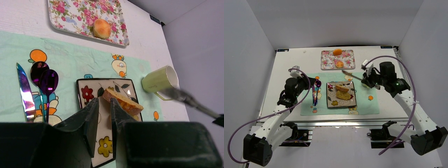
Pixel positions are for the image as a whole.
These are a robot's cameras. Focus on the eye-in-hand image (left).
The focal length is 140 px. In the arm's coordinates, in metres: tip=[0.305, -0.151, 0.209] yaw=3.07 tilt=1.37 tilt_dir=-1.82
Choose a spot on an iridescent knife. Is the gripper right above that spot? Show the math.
Iridescent knife: at (24, 91)
Going straight down, the gripper lands at: (47, 122)
Error right in the image ~ -0.055 m
Error up in the image ~ 0.054 m
Image right, in the arm's axes = (cos(yaw), sin(yaw)) = (cos(3.07), sin(3.07)) = (-0.997, 0.072)
Image up, in the arm's axes = (-sin(yaw), cos(yaw)) = (-0.072, -0.997)
Move = error right * image right + error up * image up = -0.055 * (-0.997, 0.072) + 0.054 * (-0.072, -0.997) = (0.051, -0.058) m
Target = tip + move = (0.305, -0.151) + (0.051, -0.058) = (0.356, -0.209) m
Distance to move = sqrt(0.051**2 + (-0.058)**2) = 0.077 m
Lined up (within 0.02 m)? 0.077 >= 0.02, so no
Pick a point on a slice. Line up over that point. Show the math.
Slice: at (122, 101)
Going straight down, the gripper lands at: (47, 122)
Error right in the image ~ 0.148 m
Error up in the image ~ 0.060 m
Image right, in the arm's axes = (cos(yaw), sin(yaw)) = (cos(3.07), sin(3.07)) = (-0.997, 0.072)
Image up, in the arm's axes = (-sin(yaw), cos(yaw)) = (-0.072, -0.997)
Move = error right * image right + error up * image up = 0.148 * (-0.997, 0.072) + 0.060 * (-0.072, -0.997) = (-0.152, -0.049) m
Target = tip + move = (0.305, -0.151) + (-0.152, -0.049) = (0.153, -0.200) m
Distance to move = sqrt((-0.152)**2 + (-0.049)**2) = 0.160 m
Lined up before moving (within 0.02 m)? 0.160 >= 0.02, so no
